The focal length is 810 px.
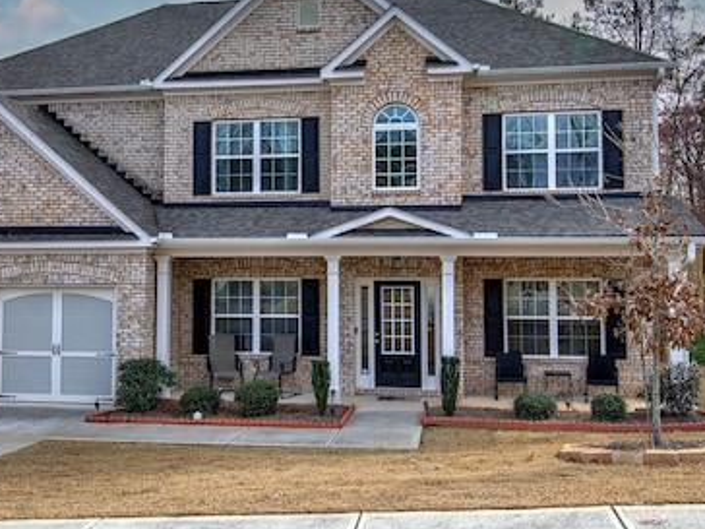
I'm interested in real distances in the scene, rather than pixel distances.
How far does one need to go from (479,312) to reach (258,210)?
4925 millimetres

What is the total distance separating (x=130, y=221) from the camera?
14630 mm

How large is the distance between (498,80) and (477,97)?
0.53 metres

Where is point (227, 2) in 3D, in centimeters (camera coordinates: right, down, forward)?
(-331, -692, 2109)

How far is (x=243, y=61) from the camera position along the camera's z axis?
1686 centimetres

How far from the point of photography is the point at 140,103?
1769cm

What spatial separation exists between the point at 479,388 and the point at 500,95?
584 cm

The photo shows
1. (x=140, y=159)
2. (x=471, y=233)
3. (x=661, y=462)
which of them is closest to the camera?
(x=661, y=462)

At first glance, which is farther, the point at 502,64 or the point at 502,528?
the point at 502,64

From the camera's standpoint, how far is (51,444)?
469 inches

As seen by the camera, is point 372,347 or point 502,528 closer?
point 502,528

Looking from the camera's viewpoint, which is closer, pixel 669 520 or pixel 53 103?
pixel 669 520

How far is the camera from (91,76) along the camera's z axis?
1793cm

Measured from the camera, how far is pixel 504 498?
737 centimetres

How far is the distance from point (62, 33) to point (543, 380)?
51.4 feet

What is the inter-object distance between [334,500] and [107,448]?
17.6 ft

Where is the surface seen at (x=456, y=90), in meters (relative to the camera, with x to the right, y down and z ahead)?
(2.02, -3.42, 15.88)

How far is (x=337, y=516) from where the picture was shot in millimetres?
6992

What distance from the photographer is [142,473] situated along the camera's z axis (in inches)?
385

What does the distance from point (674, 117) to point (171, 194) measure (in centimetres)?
2748

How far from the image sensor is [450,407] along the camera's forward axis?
1375 centimetres

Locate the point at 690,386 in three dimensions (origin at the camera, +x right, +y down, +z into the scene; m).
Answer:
(5.50, 1.98, 13.64)

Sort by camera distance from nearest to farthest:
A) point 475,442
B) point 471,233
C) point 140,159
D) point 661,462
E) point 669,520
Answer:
point 669,520
point 661,462
point 475,442
point 471,233
point 140,159
